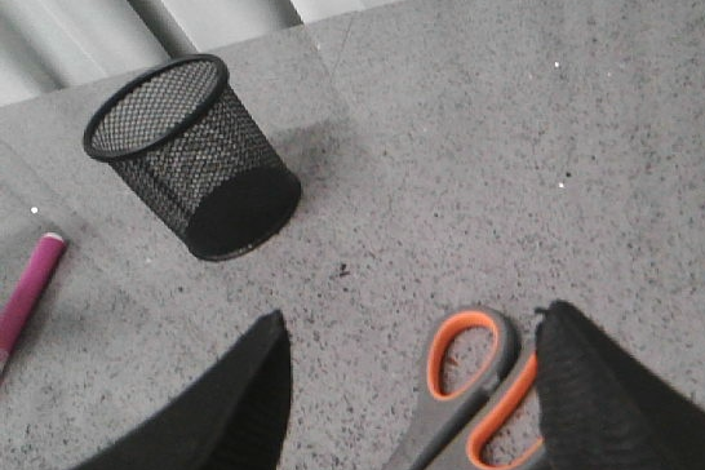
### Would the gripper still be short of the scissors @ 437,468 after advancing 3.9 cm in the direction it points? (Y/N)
Y

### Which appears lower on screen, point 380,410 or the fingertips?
point 380,410

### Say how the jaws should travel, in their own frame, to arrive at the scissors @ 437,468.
right by 0.8 cm, down by 11.6 cm and forward by 9.0 cm

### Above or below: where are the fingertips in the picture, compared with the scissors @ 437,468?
above

